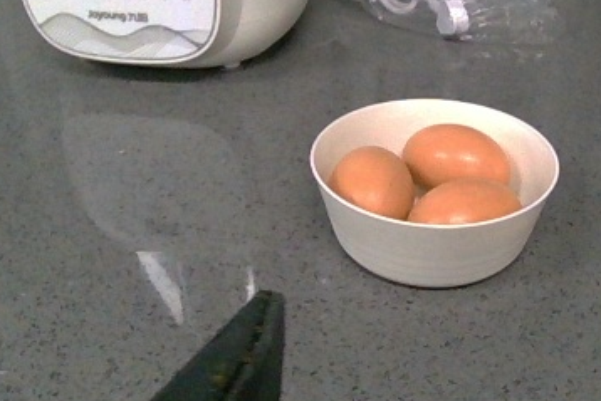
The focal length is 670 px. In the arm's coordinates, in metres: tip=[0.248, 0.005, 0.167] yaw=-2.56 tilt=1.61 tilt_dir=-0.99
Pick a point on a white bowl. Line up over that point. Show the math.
White bowl: at (435, 252)
Going straight down, the gripper lands: below the image
Error right in the image: about 0.012 m
Error up in the image: about 0.156 m
Image right, in the arm's axes = (cos(yaw), sin(yaw)) = (cos(-2.56), sin(-2.56)) = (-0.836, -0.549)
Image up, in the arm's axes = (-sin(yaw), cos(yaw)) = (0.549, -0.836)
Move = error right * image right + error up * image up = 0.012 * (-0.836, -0.549) + 0.156 * (0.549, -0.836) = (0.076, -0.137) m
Goal = tip + move = (0.248, 0.005) + (0.076, -0.137) = (0.324, -0.132) m
Distance to move = sqrt(0.076^2 + (-0.137)^2) = 0.157 m
Lined up before moving (within 0.02 m)? 0.157 >= 0.02, so no
